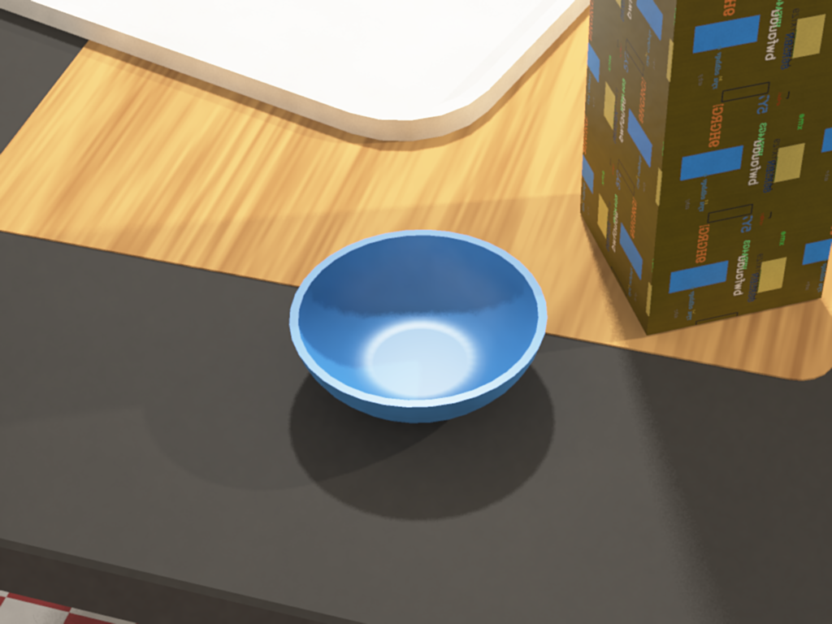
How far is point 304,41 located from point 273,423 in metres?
0.230

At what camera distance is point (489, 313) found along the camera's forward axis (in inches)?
24.30

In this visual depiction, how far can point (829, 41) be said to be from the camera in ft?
1.799

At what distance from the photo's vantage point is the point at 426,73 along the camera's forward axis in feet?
2.422

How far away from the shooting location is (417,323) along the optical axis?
62.2 centimetres

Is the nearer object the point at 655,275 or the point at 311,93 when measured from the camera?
the point at 655,275

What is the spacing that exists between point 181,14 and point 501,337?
26.2 cm

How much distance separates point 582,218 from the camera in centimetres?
66.9

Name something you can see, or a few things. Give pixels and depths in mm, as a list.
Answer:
- bowl [418, 324]: 622 mm

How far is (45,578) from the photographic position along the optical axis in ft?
1.853

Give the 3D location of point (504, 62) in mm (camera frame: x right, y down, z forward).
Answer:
(38, -107, 729)

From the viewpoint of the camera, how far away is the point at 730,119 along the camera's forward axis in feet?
1.834

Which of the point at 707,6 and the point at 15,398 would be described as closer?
the point at 707,6

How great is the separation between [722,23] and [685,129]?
0.040m

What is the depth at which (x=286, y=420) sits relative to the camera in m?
0.595

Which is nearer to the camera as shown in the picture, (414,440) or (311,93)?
(414,440)

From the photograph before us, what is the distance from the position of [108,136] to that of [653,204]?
254 mm

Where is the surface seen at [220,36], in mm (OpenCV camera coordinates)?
(-88, -124, 763)
